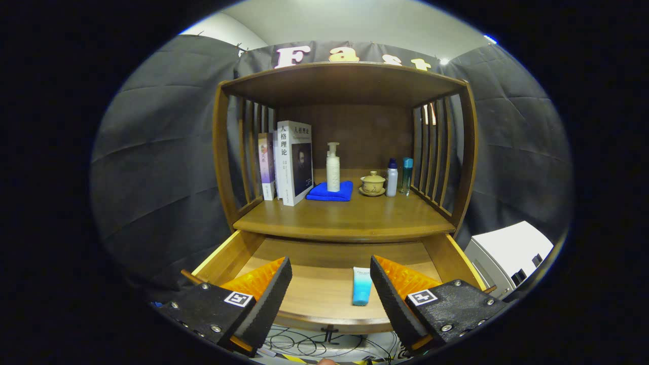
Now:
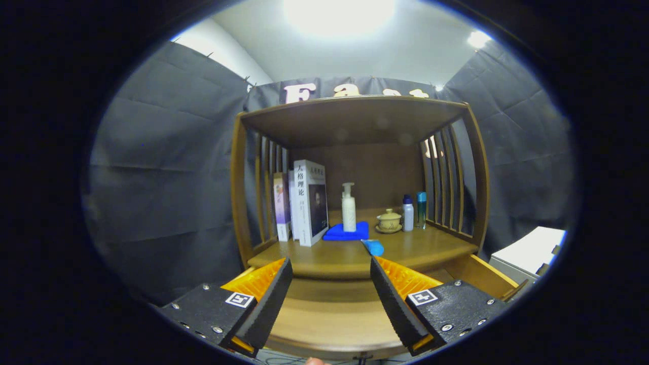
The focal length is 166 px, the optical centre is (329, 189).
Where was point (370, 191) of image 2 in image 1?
[356, 150]
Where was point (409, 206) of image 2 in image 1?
[394, 170]
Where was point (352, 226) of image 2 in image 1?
[335, 186]
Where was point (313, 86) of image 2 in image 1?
[308, 48]
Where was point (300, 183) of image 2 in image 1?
[283, 143]
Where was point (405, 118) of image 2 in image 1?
[397, 84]
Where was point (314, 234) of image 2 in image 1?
[297, 193]
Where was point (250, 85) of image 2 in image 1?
[242, 50]
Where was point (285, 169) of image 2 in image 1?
[270, 129]
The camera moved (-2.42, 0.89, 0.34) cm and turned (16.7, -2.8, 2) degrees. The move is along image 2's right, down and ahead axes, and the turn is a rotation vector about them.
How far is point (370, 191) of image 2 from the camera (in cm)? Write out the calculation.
In image 1: (356, 150)
Lens distortion: small
Corrected for the turn = (356, 150) rotated by (-16.7, 2.8, -2) degrees = (363, 198)
Shift in x = 363 − 370 = -7 px, too small to triangulate
Depth by eye ≈ 62.4 cm
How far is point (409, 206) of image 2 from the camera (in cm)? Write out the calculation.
In image 1: (394, 170)
Lens distortion: too large to triangulate
Depth by eye ≈ 47.8 cm
